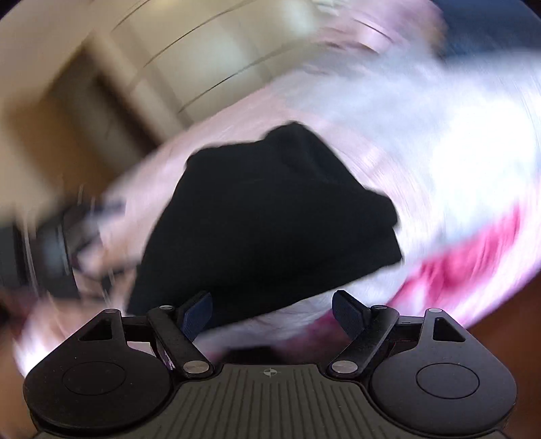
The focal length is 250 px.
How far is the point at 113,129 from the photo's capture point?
264.3 centimetres

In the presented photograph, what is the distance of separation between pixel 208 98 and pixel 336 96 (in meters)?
2.007

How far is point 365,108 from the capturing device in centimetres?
37.6

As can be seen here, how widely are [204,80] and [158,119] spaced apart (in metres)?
0.568

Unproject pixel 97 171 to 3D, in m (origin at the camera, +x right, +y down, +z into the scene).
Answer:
(-1.961, -0.707, 2.252)

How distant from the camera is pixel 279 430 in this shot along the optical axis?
3.8 cm

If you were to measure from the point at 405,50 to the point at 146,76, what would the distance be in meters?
2.217

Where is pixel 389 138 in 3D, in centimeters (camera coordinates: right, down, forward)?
(14.2, -11.9, 27.4)

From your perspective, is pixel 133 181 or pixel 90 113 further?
pixel 90 113

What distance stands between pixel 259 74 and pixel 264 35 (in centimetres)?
40.0

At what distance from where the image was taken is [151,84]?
1864 mm

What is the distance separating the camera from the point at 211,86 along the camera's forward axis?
6.594 ft

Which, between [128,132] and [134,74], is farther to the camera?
[128,132]

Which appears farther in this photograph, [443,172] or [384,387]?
[443,172]

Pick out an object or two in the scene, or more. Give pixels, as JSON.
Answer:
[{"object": "black garment", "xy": [270, 209]}]

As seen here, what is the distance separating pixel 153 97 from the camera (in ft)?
6.363

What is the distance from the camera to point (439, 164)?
0.752 ft

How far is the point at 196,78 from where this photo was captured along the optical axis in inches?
76.25
